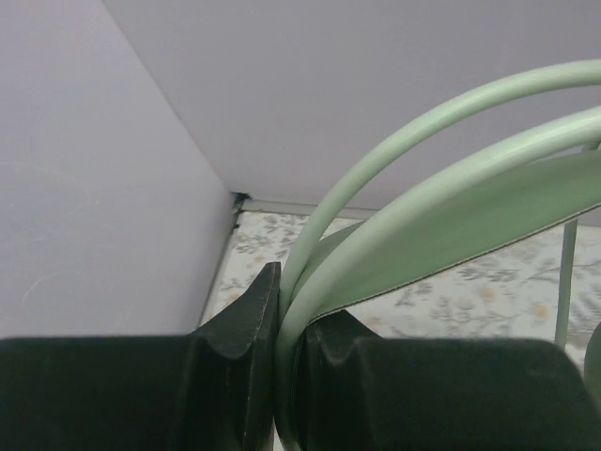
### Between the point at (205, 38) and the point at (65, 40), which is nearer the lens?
The point at (65, 40).

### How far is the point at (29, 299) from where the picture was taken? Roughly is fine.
32 cm.

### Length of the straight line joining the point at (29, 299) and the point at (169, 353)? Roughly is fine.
37 cm.

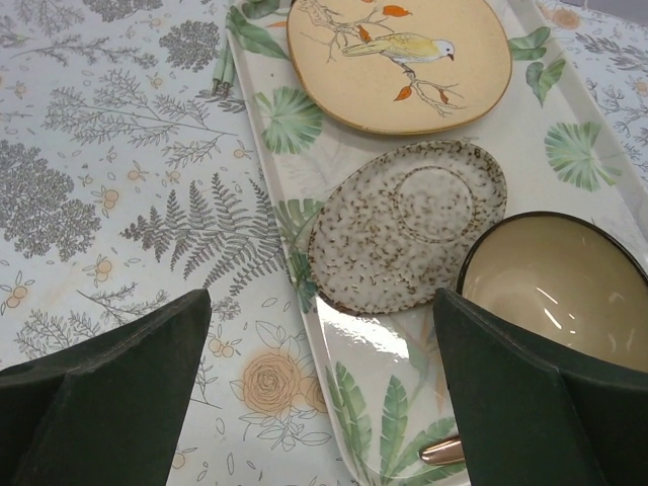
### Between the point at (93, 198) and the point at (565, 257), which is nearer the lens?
The point at (565, 257).

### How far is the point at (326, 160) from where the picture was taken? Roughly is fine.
34 cm.

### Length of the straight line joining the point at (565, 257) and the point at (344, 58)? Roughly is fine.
25 cm.

